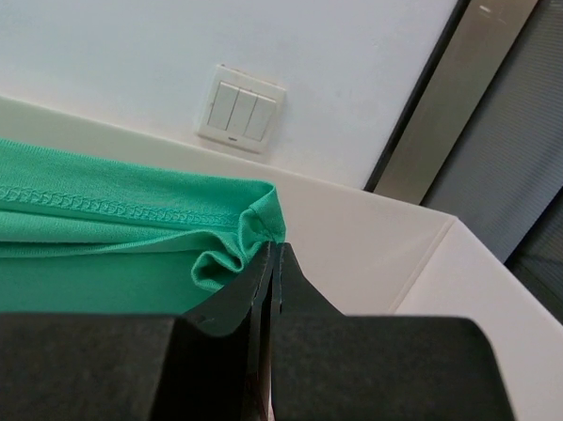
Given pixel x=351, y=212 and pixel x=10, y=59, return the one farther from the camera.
pixel x=351, y=212

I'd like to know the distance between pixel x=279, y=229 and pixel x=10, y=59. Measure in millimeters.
408

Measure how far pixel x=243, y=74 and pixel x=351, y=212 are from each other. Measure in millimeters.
230

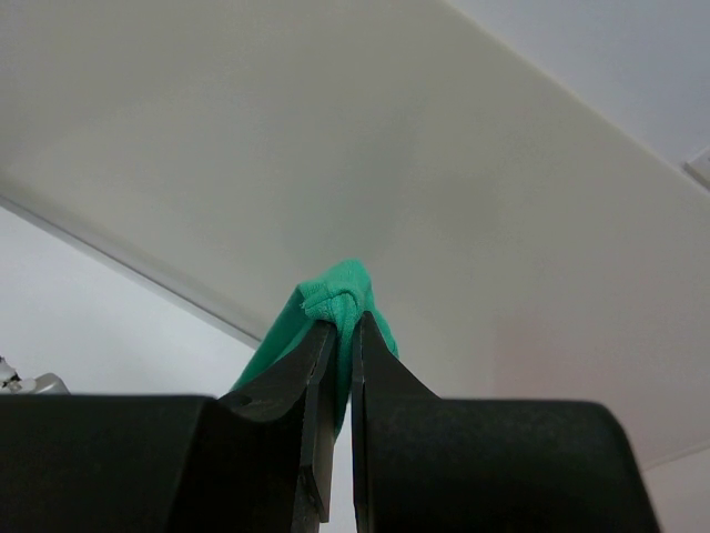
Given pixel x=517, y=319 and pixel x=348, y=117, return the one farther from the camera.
pixel x=517, y=319

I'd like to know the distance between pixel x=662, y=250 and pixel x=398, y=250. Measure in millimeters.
300

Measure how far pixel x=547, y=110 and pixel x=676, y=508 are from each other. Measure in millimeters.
630

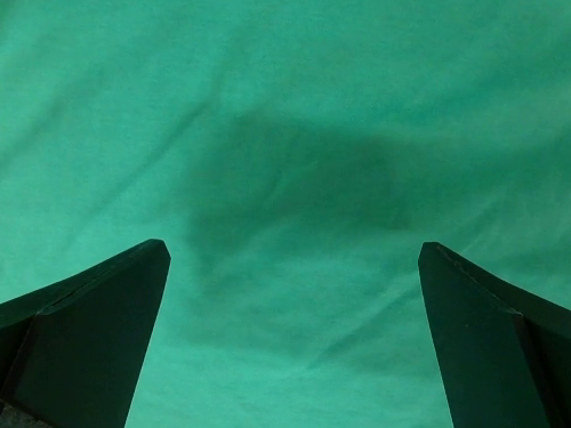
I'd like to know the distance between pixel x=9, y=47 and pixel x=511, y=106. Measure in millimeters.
173

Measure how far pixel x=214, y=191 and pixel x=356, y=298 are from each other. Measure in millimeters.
68

